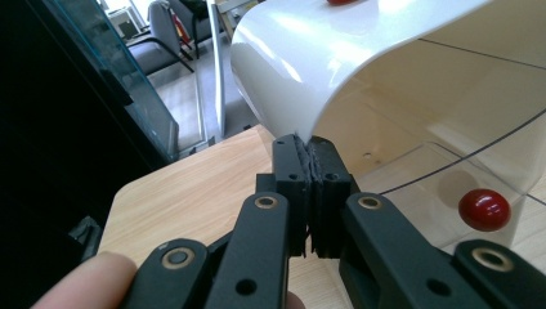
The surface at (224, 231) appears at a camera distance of 13.1 in.
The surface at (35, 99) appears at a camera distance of 37.2 in.
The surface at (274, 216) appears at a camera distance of 2.7 in.
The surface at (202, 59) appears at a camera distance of 132.6 in.
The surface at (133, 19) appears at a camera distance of 137.5 in.
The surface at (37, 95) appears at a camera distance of 37.3 in.
